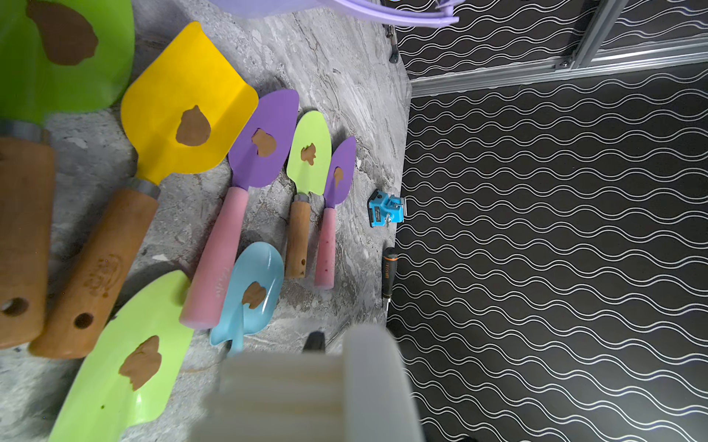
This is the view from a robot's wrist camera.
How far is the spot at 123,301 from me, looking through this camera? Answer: 6.2 inches.
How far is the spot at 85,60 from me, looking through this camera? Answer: 5.2 inches.
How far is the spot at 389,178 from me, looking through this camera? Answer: 24.2 inches.
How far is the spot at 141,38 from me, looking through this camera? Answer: 6.1 inches.
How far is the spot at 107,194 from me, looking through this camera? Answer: 5.7 inches.
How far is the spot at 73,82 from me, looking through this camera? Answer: 5.1 inches.
